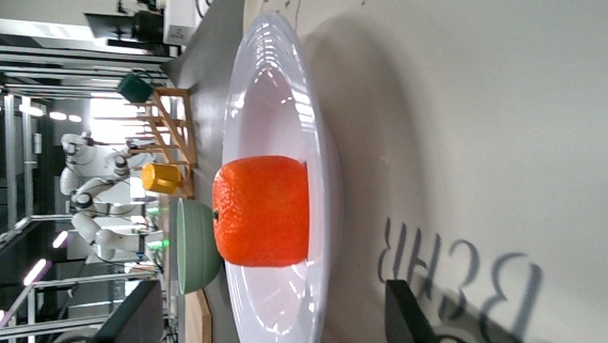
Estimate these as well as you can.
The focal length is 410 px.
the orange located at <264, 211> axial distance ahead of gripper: 6.0 centimetres
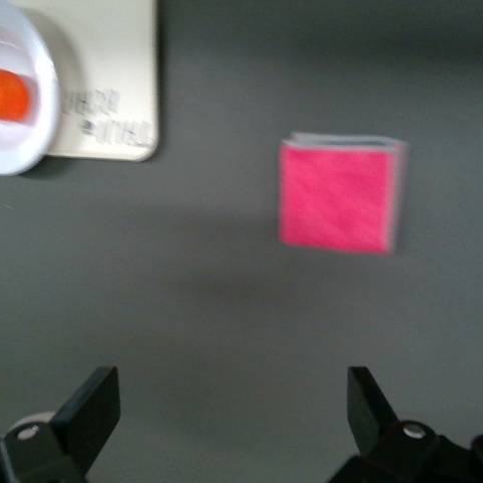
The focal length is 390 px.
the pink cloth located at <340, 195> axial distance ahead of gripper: 26.3 centimetres
